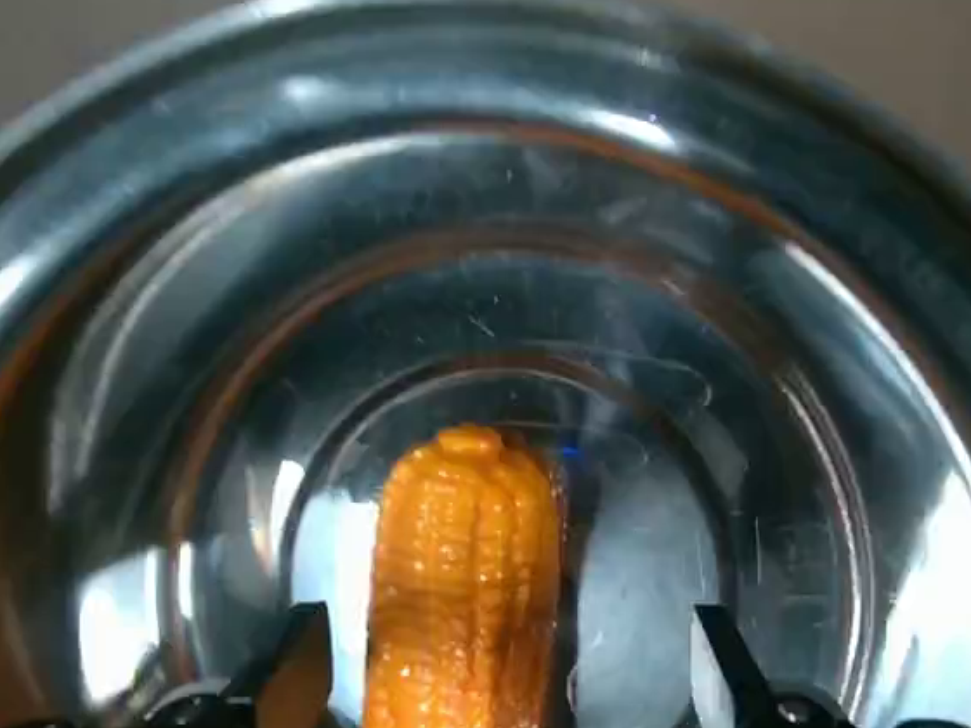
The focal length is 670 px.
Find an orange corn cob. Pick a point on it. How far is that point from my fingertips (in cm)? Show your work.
Where the fingertips would meet: at (515, 616), depth ~ 15.6 cm
Orange corn cob: at (467, 564), depth ~ 15.2 cm
Forward = object depth - fingertip depth = 15.2 - 15.6 = -0.4 cm
Right of the fingertips ~ -1.1 cm
Down from the fingertips ~ -1.3 cm
Distance = sqrt(forward**2 + right**2 + down**2) = sqrt((-0.4)**2 + (-1.1)**2 + (-1.3)**2) = 1.7 cm
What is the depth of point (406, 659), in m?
0.154
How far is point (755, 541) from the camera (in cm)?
19.4
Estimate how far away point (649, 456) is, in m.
0.197
